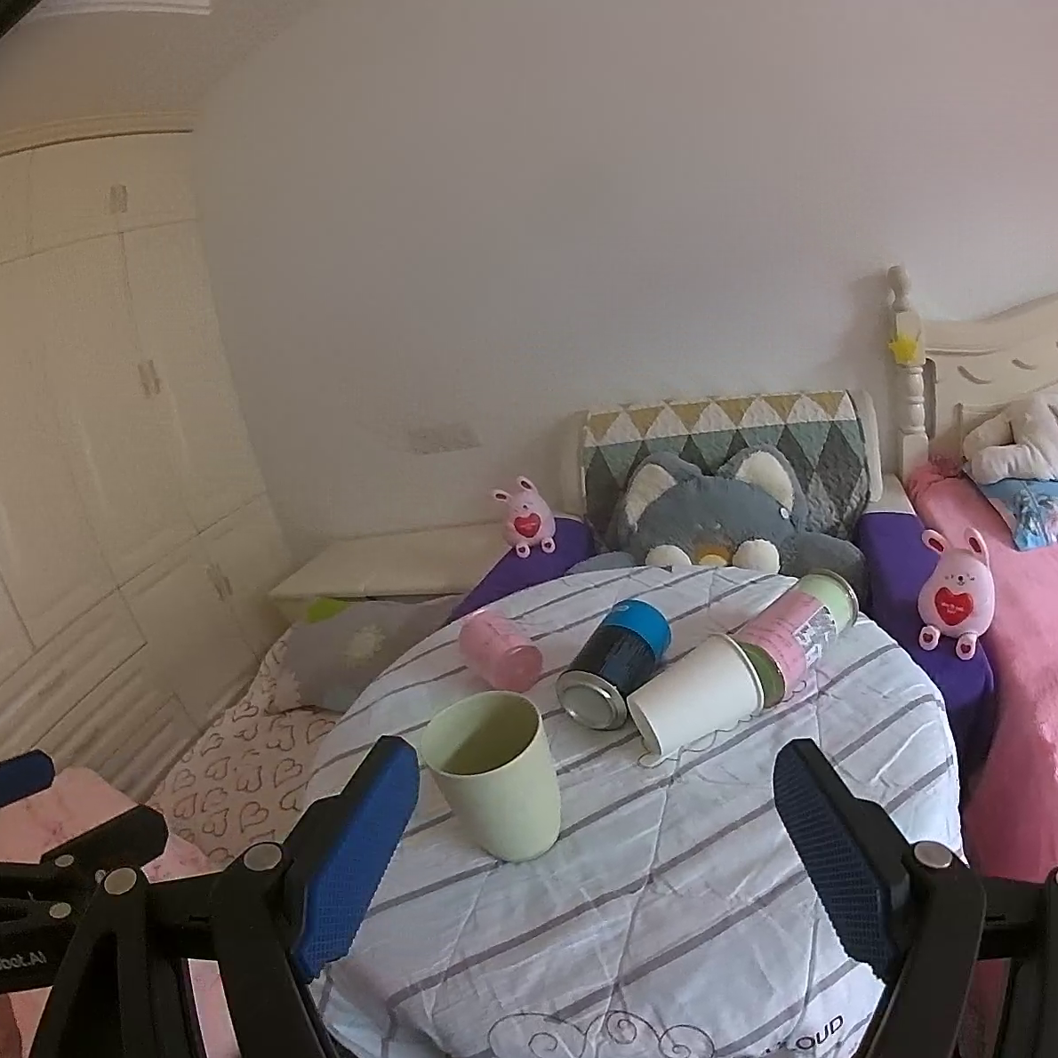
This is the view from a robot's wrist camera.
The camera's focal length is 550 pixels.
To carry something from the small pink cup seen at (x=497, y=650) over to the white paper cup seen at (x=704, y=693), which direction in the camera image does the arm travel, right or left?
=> Right
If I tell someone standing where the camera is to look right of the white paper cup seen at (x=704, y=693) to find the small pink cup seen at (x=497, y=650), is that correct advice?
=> No
